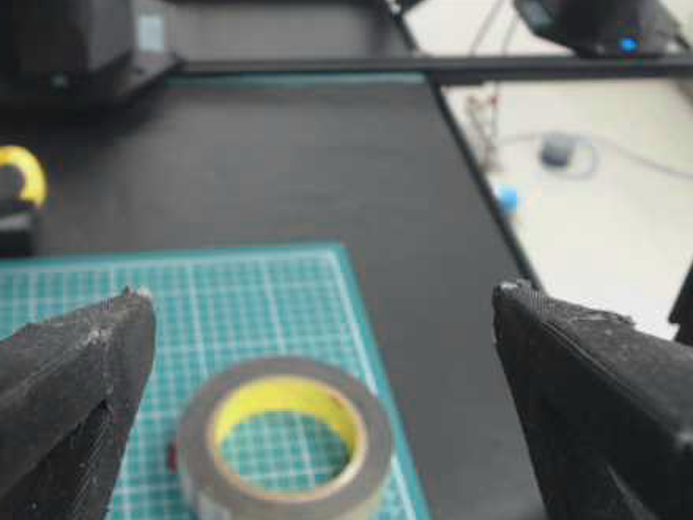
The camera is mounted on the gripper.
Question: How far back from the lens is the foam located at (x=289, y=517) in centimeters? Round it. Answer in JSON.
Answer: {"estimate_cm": 50}

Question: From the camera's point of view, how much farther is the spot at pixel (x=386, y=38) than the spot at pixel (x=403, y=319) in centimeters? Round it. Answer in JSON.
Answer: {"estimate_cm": 27}

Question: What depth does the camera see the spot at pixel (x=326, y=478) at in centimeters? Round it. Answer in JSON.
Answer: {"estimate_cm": 55}

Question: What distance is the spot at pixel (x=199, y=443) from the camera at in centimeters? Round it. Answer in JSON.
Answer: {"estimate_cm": 53}

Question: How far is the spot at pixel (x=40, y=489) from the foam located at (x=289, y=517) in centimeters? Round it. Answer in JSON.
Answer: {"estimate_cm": 38}

